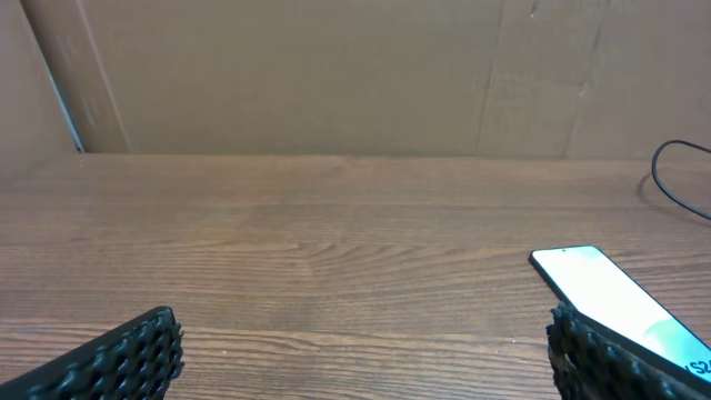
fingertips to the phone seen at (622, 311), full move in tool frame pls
Right 22.7 cm, down 14.6 cm and forward 16.1 cm.

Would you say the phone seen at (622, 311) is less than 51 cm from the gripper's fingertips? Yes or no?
Yes.

